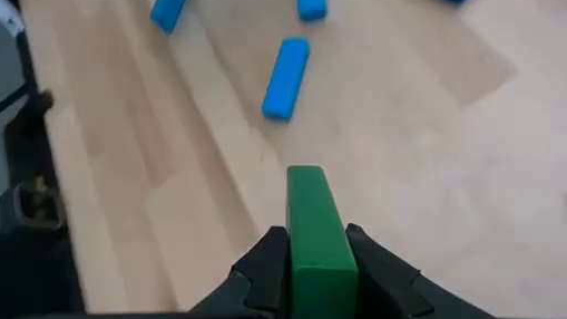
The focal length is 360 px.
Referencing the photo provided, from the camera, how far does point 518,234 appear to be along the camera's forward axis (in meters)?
0.237

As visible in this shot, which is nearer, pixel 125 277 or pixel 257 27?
pixel 125 277

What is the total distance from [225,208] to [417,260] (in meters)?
0.164

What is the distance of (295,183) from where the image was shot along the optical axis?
123 millimetres

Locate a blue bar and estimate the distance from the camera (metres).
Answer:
[285, 77], 0.324 metres

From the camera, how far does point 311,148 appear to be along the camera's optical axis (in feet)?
1.014

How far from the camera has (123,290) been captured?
12.91 inches

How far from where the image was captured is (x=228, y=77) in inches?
14.37

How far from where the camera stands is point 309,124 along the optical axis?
31.8cm

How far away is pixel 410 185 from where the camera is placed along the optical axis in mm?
271

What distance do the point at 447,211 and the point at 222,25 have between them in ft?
0.953

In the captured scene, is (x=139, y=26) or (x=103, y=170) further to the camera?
(x=139, y=26)

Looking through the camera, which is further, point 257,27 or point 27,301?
point 27,301

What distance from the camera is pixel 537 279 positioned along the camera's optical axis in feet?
0.741

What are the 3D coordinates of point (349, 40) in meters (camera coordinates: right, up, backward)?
(0.059, 0.107, -0.331)

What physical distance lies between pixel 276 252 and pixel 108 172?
351mm

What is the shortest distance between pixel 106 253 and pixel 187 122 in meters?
0.152

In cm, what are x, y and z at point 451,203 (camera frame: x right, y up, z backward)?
(12.2, -3.2, -25.8)
